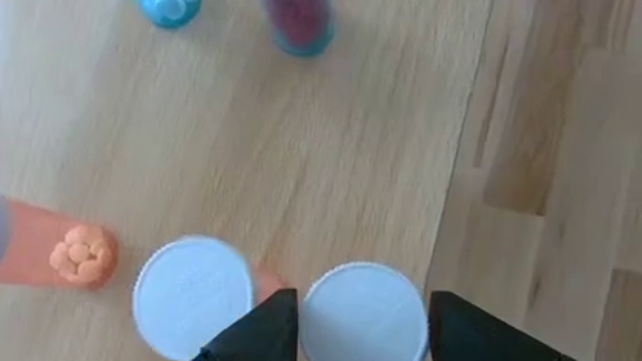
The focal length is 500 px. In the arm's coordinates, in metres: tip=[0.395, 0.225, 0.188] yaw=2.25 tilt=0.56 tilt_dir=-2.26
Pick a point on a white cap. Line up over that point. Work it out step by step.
White cap: pixel (363, 314)
Spot straight below the gripper: (373, 315)
Gap right in the picture ≈ -0.001 m
Gap up in the picture ≈ 0.000 m
Picture right, in the arm's axes = (cos(yaw), sin(yaw)) = (cos(2.25), sin(2.25)) = (-0.628, 0.778)
Picture up, in the arm's axes = (-sin(yaw), cos(yaw)) = (-0.778, -0.628)
Move = gap right × picture right + gap up × picture up = -0.001 × (-0.628, 0.778) + 0.000 × (-0.778, -0.628) = (0.001, -0.001) m
Goal = tip + move = (0.395, 0.225) + (0.001, -0.001) = (0.396, 0.224) m
Distance to move = √(0.001² + (-0.001)²) = 0.001 m
Lined up to begin with (within 0.02 m)? 0.001 < 0.02, so yes
